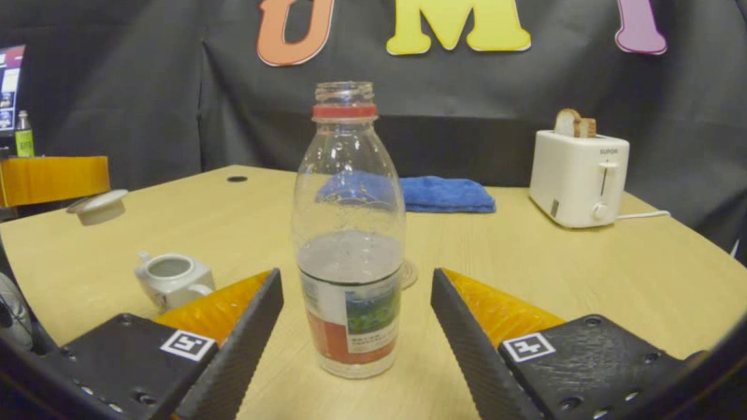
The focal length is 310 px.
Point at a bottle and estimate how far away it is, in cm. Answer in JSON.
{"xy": [349, 204], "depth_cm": 14.1}
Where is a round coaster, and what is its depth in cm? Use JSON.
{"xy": [411, 279], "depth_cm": 31.5}
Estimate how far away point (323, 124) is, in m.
0.148
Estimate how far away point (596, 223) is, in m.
0.383
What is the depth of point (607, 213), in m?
0.375
